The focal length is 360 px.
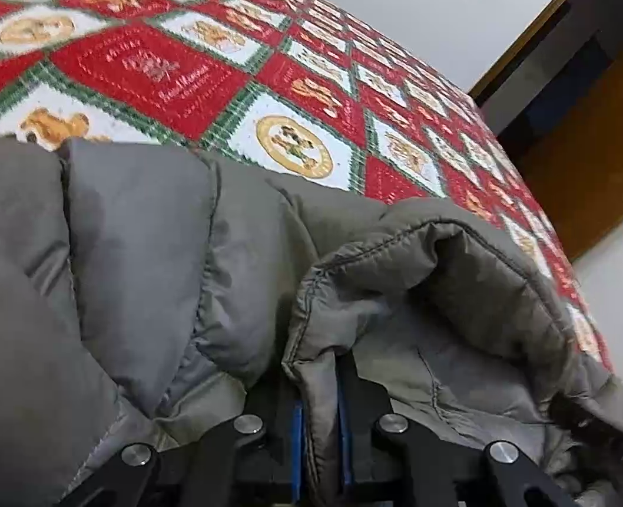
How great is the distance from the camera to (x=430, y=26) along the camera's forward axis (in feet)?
5.333

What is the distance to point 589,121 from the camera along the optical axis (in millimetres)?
1815

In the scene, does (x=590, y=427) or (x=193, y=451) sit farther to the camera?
(x=590, y=427)

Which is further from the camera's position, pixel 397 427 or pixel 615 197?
pixel 615 197

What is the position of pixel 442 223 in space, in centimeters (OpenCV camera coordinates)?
(4.2, -1.0, 11.1)

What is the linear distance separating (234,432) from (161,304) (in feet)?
0.113

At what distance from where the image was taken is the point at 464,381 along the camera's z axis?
14.4cm

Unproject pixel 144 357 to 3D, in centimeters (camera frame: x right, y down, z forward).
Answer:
(-3.8, 2.4, 7.5)

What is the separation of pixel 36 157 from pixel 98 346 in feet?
0.162

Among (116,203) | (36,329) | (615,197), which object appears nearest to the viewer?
(36,329)

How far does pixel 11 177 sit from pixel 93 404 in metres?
0.054

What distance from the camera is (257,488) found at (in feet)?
0.199

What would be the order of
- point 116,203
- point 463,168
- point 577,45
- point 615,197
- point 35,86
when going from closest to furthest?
1. point 116,203
2. point 35,86
3. point 463,168
4. point 615,197
5. point 577,45

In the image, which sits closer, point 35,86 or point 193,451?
point 193,451

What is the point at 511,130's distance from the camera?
11.477 ft

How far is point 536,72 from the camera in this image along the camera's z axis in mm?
3053

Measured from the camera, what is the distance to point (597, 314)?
1.513 meters

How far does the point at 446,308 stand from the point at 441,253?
29 millimetres

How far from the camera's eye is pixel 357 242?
0.109 meters

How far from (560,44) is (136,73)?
4367mm

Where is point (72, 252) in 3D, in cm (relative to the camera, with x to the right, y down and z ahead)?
(-5.6, 0.0, 7.2)

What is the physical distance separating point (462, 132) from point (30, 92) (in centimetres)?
56.3

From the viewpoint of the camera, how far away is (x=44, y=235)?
65mm
